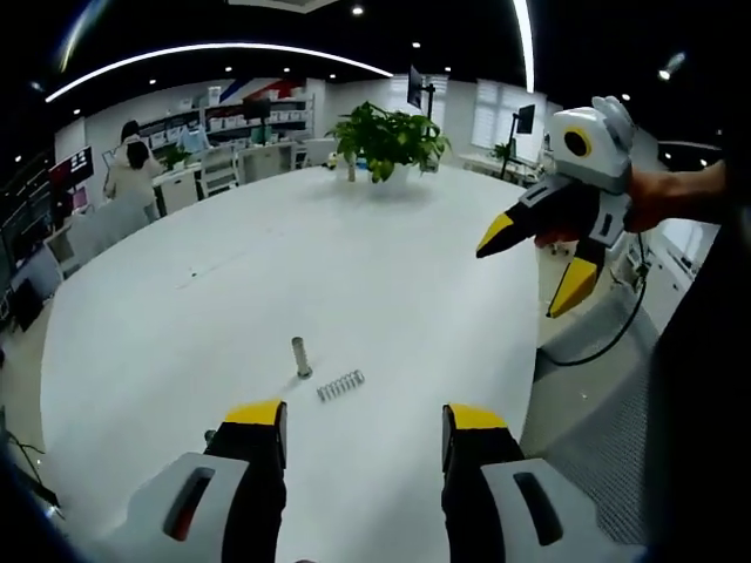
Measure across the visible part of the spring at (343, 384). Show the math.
Actual size ≈ 5.1 cm
Edges: (319, 396), (362, 375)
Size in the image = √((362 - 319)² + (396 - 375)²) = 48 px
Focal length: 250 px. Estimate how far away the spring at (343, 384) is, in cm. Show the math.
Distance = focal length × actual size / size in the image = 250 × 5.1 / 48 = 26.6 cm
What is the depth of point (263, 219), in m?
0.61
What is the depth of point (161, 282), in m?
0.38
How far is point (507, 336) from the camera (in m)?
0.32
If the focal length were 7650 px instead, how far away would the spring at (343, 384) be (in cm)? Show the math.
Distance = focal length × actual size / size in the image = 7650 × 5.1 / 48 = 812.8 cm
